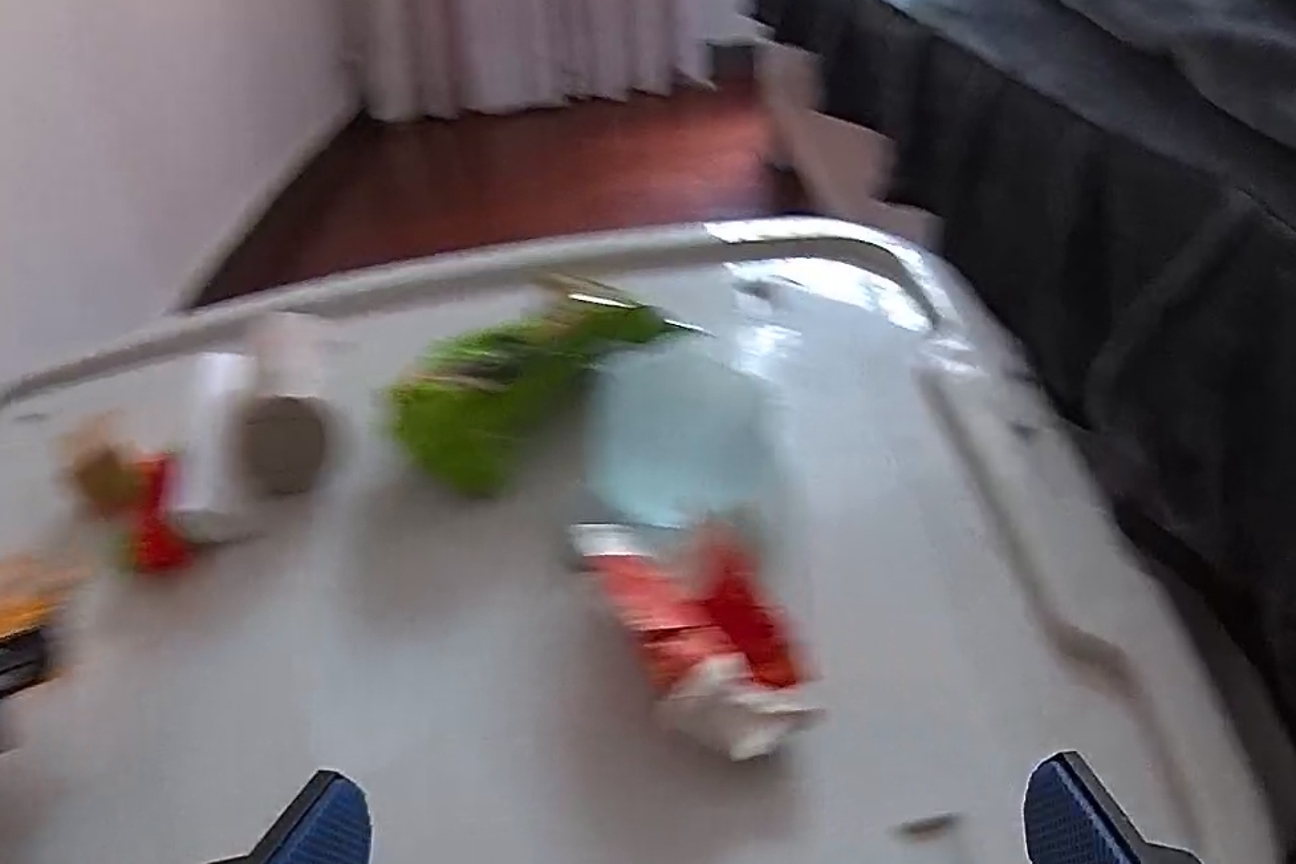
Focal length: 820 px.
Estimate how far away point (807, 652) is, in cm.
25.6
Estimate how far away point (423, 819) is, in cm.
22.0
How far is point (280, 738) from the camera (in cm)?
23.9
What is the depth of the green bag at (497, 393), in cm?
31.8
